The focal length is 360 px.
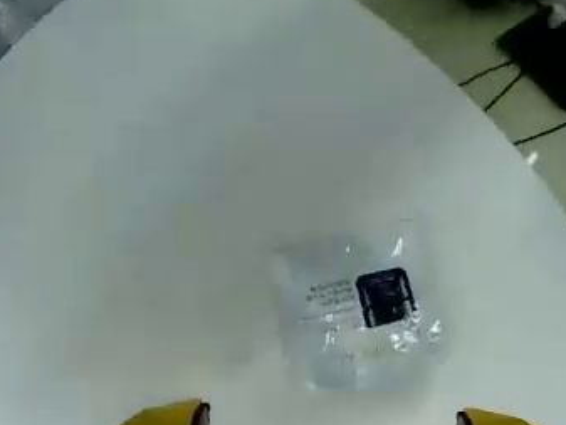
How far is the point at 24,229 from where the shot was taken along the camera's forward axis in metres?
0.156

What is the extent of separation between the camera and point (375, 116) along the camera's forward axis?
0.156 meters

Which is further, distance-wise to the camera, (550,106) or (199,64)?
(550,106)

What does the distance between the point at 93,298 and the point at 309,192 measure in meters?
0.110

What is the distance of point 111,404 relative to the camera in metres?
0.133

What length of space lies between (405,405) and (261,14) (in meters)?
0.207

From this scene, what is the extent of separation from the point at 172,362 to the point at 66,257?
7.4cm

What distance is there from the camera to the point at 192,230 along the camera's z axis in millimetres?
149

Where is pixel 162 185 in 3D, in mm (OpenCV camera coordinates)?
(-55, -13, 155)

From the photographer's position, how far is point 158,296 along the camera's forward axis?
143 millimetres

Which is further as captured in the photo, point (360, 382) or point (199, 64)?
point (199, 64)

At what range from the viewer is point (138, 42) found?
0.583 ft

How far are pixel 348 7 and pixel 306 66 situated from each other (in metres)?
0.051

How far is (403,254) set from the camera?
5.52 inches

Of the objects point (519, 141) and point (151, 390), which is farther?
point (519, 141)

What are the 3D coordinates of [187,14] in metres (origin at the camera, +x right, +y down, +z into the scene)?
(-0.059, -0.116, 0.180)

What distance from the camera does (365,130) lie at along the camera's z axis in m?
0.155

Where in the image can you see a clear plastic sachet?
(366, 316)
